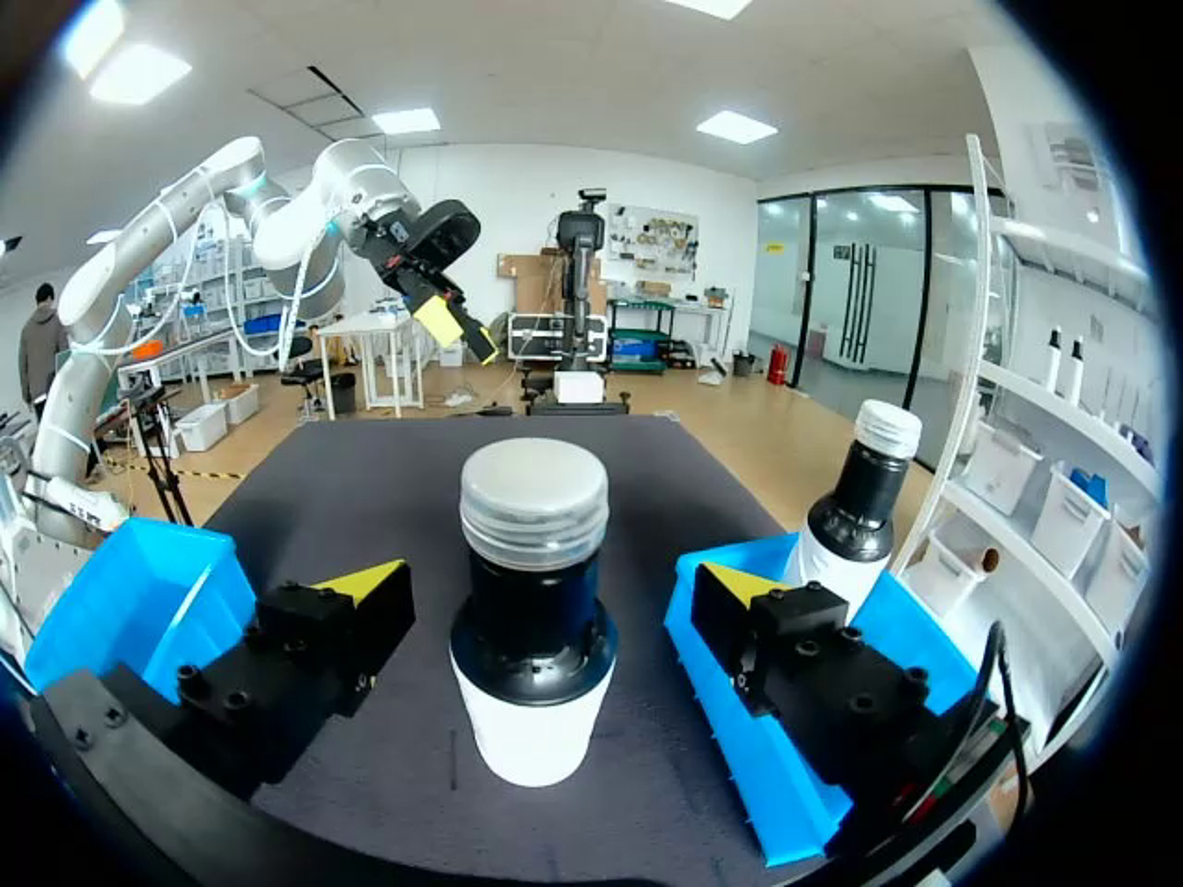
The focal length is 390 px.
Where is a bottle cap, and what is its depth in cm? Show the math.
Location: (531, 490)
Opposite edges: (461, 504), (607, 504)
Span in the image = 607 − 461 = 146 px
Actual span ≈ 3.7 cm
Depth = focal length × actual span / span in the image = 390 × 3.7 / 146 = 9.9 cm
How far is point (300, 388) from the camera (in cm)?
301.2
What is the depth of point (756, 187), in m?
4.00
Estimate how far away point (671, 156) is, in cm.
365.0
